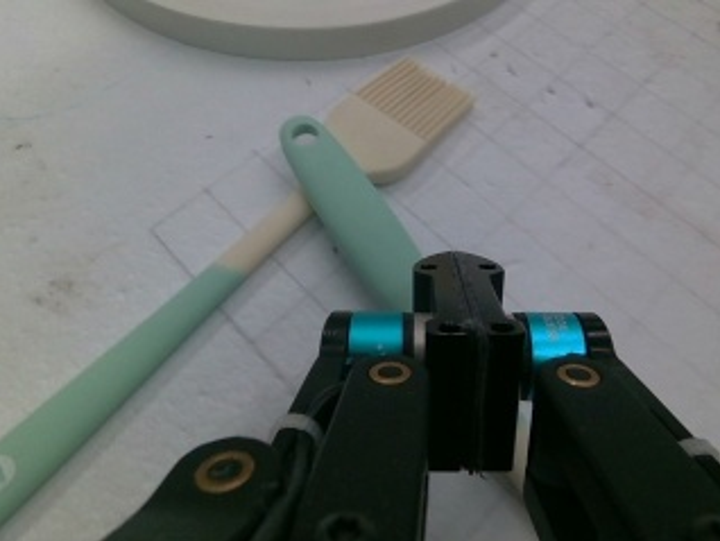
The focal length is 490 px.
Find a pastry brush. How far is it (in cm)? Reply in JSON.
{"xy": [406, 112], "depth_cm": 15.7}
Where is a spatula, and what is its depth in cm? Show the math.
Location: (349, 213)
Edge pixels: (327, 229), (379, 193)
Apparent span = sqrt((379 - 327)^2 + (229 - 193)^2) = 63 px
Physical span ≈ 1.8 cm
Distance from the camera = focal length * physical span / apparent span = 490 * 1.8 / 63 = 14.0 cm
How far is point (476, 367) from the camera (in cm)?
7.2
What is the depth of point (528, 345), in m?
0.075
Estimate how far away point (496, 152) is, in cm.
15.9
